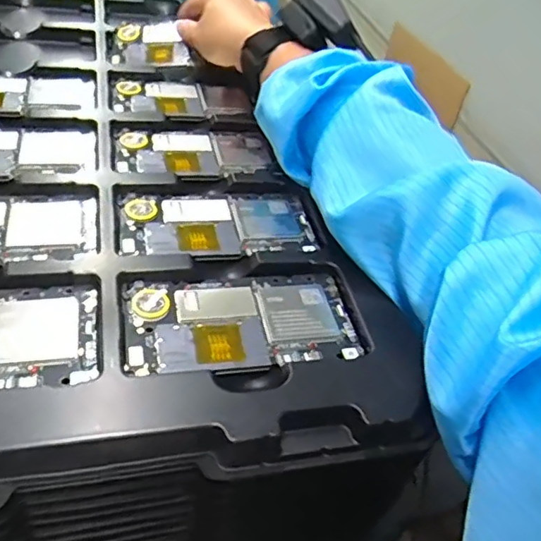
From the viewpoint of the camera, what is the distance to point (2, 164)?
37.3 centimetres

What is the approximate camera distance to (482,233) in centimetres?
27.4

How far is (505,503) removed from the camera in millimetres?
233

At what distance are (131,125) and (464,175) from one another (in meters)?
0.255

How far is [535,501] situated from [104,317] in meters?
0.214

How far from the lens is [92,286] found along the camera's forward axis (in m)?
0.307

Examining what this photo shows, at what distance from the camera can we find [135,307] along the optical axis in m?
0.304

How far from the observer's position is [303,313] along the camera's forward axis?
320 millimetres

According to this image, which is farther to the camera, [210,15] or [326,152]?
[210,15]

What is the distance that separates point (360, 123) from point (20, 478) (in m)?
0.263

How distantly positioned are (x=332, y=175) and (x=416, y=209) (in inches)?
2.51

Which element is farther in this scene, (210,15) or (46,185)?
(210,15)

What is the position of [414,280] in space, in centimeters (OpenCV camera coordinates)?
(7.7, 0.5, 30.1)

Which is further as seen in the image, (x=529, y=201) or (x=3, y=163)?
(x=3, y=163)

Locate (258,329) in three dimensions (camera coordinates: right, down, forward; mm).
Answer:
(-7, 32, 306)

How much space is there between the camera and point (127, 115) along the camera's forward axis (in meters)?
0.440

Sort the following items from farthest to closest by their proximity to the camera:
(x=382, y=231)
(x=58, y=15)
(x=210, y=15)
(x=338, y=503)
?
(x=58, y=15), (x=210, y=15), (x=338, y=503), (x=382, y=231)

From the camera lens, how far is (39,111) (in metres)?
0.425

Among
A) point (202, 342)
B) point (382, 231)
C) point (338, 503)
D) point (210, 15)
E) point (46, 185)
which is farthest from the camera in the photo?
point (210, 15)

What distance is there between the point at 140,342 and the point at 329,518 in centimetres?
22.0

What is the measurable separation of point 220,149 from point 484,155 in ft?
6.802

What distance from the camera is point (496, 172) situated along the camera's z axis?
30.9 centimetres

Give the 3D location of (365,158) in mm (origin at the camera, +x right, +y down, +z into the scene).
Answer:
(58, -68, 338)
